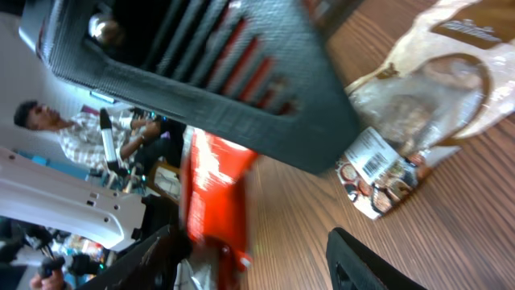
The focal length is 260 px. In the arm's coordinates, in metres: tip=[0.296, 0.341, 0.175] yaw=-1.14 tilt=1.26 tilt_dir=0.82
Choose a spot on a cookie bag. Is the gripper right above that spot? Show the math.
Cookie bag: at (437, 95)
Spot straight below the gripper: (254, 239)
Offset right in the picture ≈ 0.058 m
Offset up in the picture ≈ 0.145 m
Picture right, in the arm's axes = (cos(yaw), sin(yaw)) = (cos(-1.14), sin(-1.14)) = (0.418, -0.909)
Picture up, in the arm's axes = (-sin(yaw), cos(yaw)) = (0.909, 0.418)
Move = offset right × picture right + offset up × picture up = 0.058 × (0.418, -0.909) + 0.145 × (0.909, 0.418) = (0.156, 0.008) m
Target = tip + move = (0.296, 0.341) + (0.156, 0.008) = (0.452, 0.349) m
Length of the move = √(0.156² + 0.008²) = 0.156 m
Lined up (within 0.02 m)? 0.156 ≥ 0.02, so no
